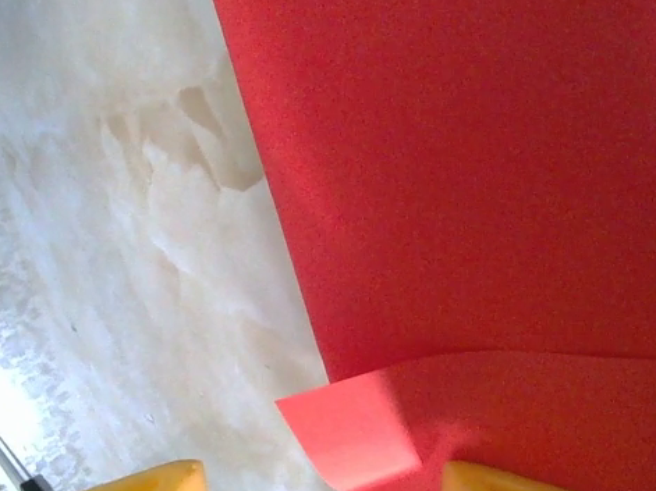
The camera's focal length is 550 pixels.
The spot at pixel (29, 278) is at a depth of 241 mm.
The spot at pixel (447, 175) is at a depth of 74 mm.
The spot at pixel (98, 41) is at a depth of 130 mm.
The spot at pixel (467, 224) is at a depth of 74 mm.
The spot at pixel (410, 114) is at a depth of 75 mm.
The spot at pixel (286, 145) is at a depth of 94 mm.
